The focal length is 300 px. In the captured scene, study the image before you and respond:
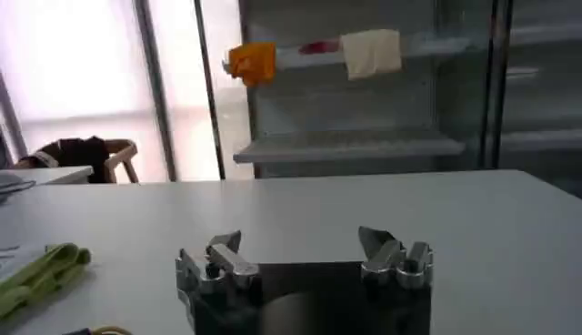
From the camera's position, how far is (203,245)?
41.7cm

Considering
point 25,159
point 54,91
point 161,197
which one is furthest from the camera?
point 54,91

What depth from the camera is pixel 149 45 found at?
1.807 meters

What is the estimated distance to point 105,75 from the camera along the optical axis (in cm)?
194.1

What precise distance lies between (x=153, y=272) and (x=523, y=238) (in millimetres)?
448

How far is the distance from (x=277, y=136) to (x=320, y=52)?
1.617 ft

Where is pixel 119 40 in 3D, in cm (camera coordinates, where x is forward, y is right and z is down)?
(185.5, -108.9, -82.5)

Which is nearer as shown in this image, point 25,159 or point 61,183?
point 61,183

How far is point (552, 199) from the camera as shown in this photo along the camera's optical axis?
0.453m

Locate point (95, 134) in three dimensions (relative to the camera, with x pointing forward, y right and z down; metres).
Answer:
(2.081, -1.384, -0.272)

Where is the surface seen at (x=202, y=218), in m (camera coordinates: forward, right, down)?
(0.510, -0.156, 0.075)

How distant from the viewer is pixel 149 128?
1.988 m

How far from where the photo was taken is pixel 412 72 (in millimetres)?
1379

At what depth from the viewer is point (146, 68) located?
1.861 metres

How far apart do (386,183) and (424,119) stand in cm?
98.4

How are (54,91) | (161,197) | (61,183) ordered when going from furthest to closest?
(54,91), (61,183), (161,197)

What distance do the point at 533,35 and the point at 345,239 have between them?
1.129m

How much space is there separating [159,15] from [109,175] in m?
0.980

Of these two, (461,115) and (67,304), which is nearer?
(67,304)

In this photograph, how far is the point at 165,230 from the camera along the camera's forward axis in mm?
471

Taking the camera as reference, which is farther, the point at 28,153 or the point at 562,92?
the point at 28,153

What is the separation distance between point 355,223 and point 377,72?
0.797 m

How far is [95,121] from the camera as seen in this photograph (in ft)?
6.736
